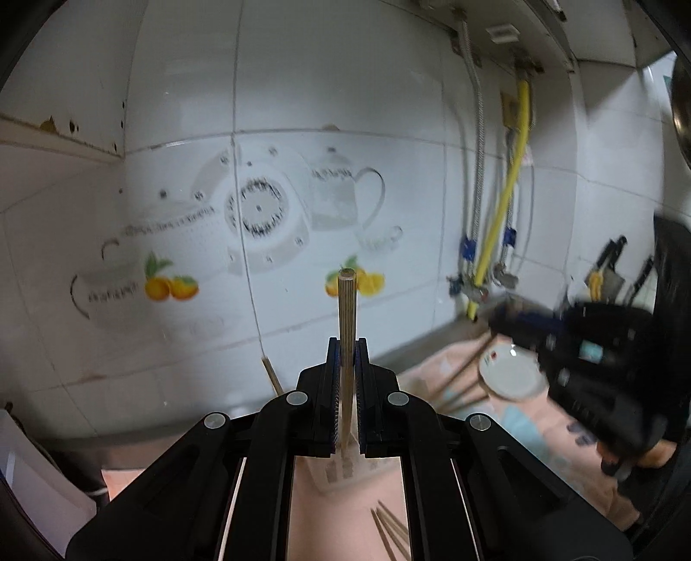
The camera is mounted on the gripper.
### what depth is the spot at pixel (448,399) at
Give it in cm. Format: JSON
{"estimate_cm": 47.7}

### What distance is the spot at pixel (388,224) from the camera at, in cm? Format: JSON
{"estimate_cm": 37.2}

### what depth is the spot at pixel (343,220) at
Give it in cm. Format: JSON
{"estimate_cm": 33.3}

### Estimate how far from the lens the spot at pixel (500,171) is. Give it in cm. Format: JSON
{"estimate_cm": 48.2}

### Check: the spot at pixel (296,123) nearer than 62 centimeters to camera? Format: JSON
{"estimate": true}

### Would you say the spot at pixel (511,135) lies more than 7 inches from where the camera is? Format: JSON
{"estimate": true}

